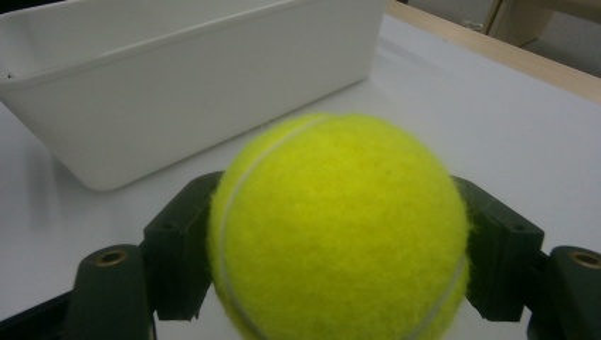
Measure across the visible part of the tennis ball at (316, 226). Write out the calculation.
Real size ~ 6.3 cm
Endpoints: (210, 226), (467, 226)
Apparent size = 467 - 210 = 257 px
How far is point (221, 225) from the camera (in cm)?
7.2
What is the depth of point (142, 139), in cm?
19.9
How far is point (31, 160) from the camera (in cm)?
24.2
